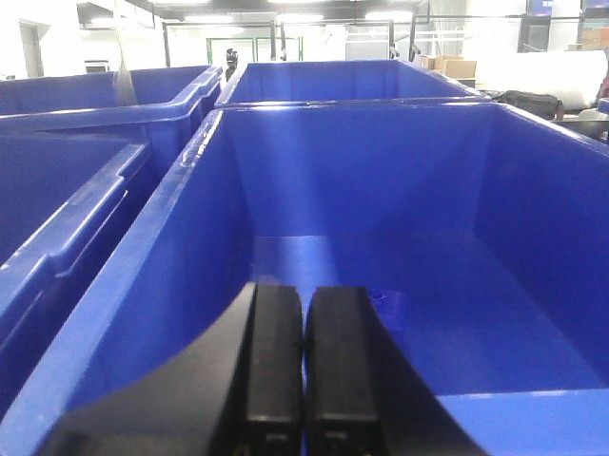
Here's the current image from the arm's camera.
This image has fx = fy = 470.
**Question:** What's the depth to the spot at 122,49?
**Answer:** The distance between the camera and the spot at 122,49 comes out to 26.6 in.

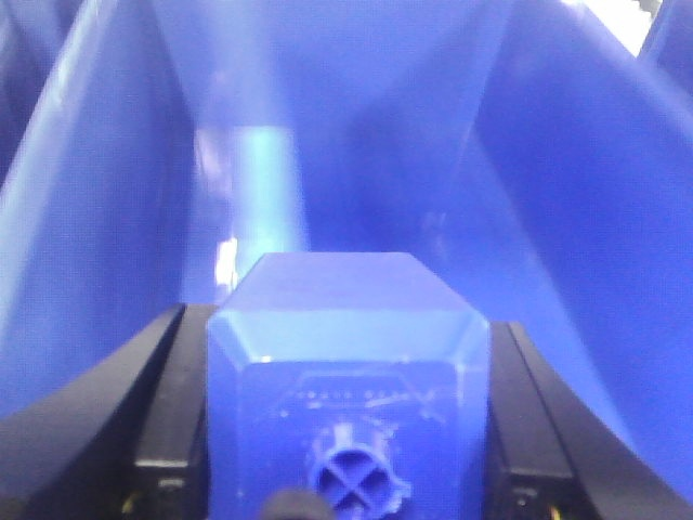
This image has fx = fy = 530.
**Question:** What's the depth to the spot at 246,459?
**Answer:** The distance between the camera and the spot at 246,459 comes out to 3.0 in.

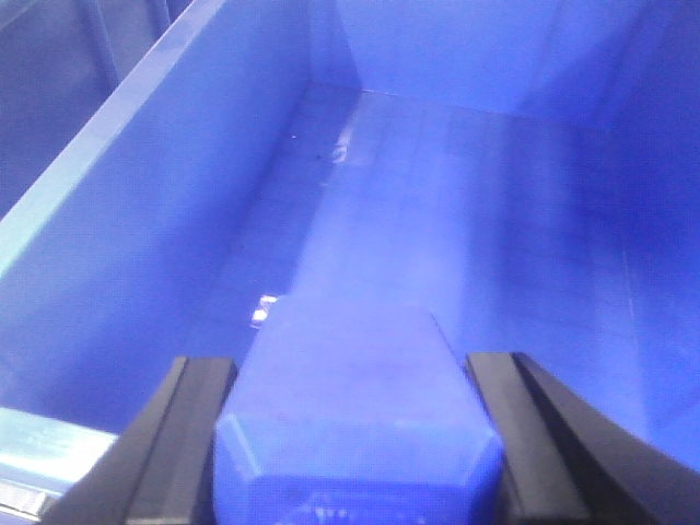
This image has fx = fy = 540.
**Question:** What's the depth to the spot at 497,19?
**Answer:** The distance between the camera and the spot at 497,19 comes out to 19.2 in.

